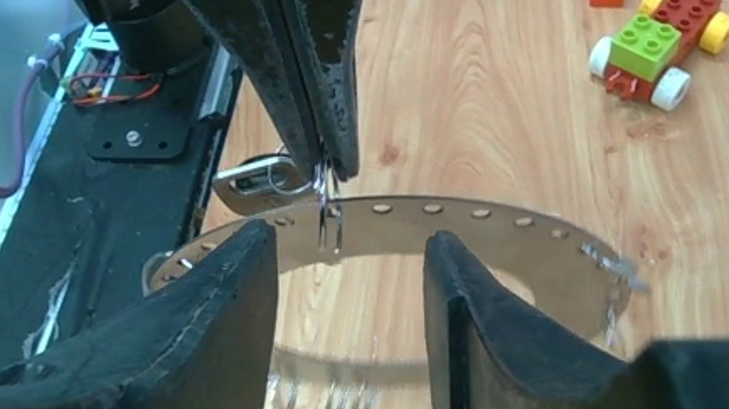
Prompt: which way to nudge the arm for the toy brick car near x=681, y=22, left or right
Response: The answer is right.

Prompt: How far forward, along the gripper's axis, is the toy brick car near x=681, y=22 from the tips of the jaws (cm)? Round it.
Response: 29cm.

